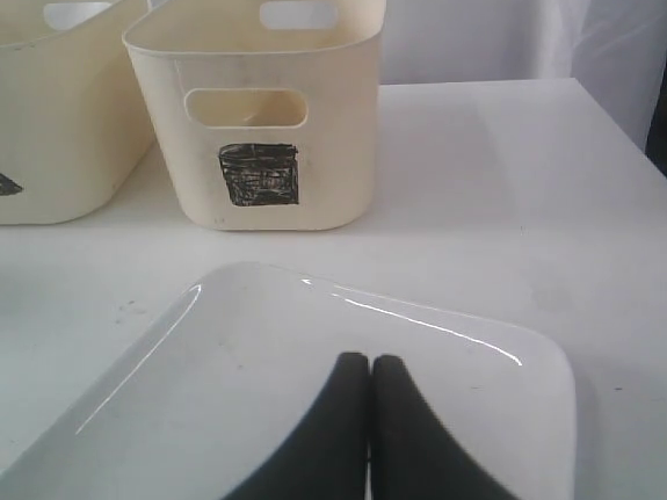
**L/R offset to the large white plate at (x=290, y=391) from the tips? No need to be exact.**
left: 4 cm

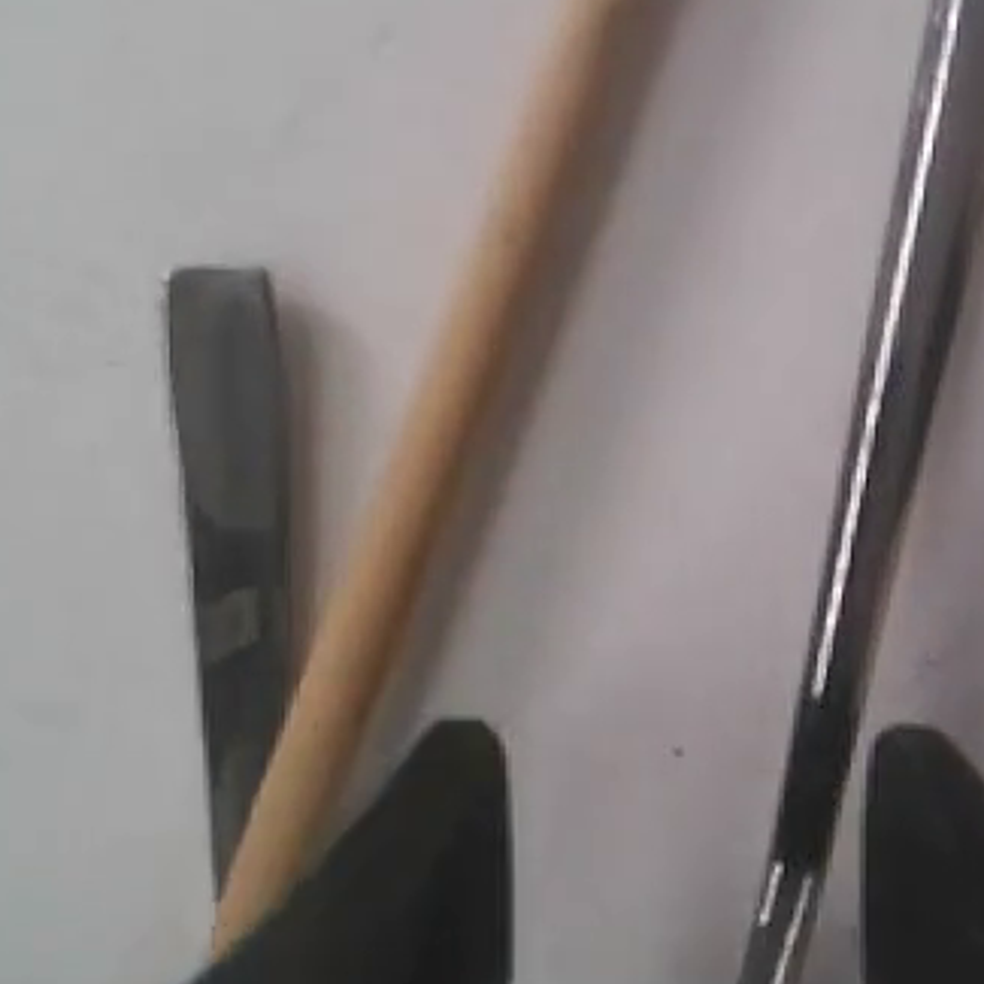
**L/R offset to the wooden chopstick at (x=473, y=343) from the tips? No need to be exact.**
left: 2 cm

